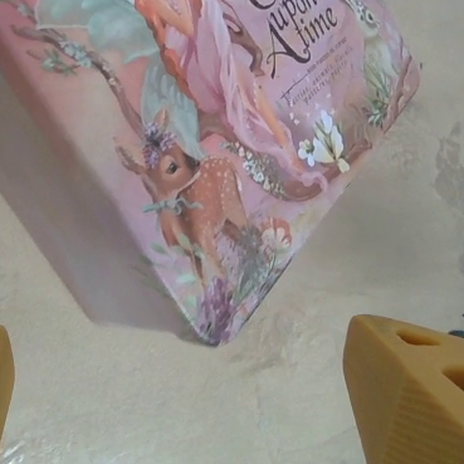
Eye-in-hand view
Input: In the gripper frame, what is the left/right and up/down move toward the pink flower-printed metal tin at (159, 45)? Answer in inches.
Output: Left: 0.3in, up: 1.2in.
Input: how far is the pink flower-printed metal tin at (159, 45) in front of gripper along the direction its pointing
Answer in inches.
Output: Around 4.7in.
